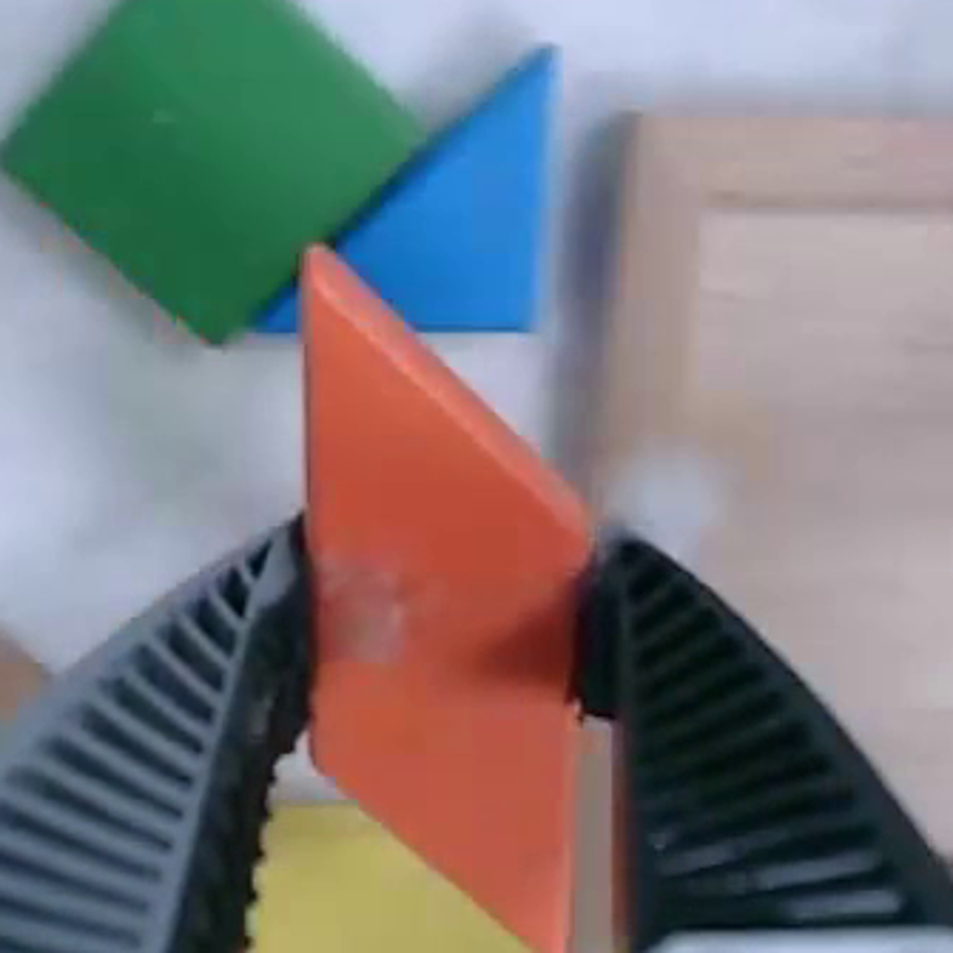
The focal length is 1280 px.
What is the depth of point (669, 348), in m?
0.16
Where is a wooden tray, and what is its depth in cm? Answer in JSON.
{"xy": [647, 325], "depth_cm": 16.3}
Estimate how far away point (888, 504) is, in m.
0.17
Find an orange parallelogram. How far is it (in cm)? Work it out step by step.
Location: (405, 425)
Edge pixels: (310, 608), (577, 600)
Span in the image = √((577 - 310)² + (608 - 600)²) = 267 px
Actual span ≈ 2.5 cm
Depth = focal length × actual span / span in the image = 1280 × 2.5 / 267 = 12.0 cm
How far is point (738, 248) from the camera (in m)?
0.16
